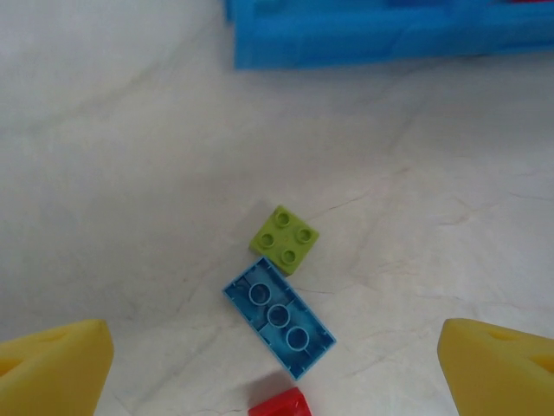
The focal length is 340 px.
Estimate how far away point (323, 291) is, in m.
0.218
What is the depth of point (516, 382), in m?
0.066
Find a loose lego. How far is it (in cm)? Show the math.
Position in the image: (279, 316)
Edges: (243, 273), (316, 361)
Span in pixels = √((316 − 243)² + (361 − 273)²) = 114 px
True span ≈ 6.3 cm
Distance from the camera = focal length × true span / span in pixels = 340 × 6.3 / 114 = 18.8 cm
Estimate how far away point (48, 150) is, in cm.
22.3
